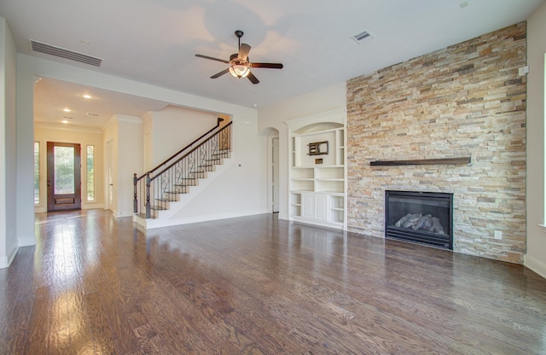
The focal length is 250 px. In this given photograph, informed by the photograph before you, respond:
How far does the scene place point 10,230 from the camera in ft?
12.7

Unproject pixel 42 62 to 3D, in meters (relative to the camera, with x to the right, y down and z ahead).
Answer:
(-4.32, -2.15, 4.65)

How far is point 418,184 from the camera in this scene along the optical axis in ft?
15.4

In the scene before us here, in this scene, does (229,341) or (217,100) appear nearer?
(229,341)

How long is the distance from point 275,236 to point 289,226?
114 cm

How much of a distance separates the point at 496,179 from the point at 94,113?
9.90 metres

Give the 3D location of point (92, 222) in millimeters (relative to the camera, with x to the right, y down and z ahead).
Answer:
(-5013, 1244, 6898)

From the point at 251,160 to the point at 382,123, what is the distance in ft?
14.1

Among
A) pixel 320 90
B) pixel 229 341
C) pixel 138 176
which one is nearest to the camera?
pixel 229 341

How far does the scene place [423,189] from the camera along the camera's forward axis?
4625 mm

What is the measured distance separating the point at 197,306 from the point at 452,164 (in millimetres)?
4461

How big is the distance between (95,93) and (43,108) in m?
2.77

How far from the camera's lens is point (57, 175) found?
30.6 feet

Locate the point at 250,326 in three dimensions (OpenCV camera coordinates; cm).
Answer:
(-19, 128, 214)

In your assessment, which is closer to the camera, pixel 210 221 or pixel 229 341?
pixel 229 341

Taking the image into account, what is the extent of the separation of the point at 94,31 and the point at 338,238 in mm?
5527

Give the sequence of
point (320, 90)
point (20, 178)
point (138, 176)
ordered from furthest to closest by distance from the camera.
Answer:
point (138, 176) → point (320, 90) → point (20, 178)

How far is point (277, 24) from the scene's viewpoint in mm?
3611

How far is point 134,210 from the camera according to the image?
714 cm

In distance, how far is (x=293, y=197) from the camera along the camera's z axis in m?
7.32

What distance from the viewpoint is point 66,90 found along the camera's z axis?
5.53m

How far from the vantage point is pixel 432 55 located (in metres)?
4.48

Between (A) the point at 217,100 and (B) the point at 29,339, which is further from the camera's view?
(A) the point at 217,100
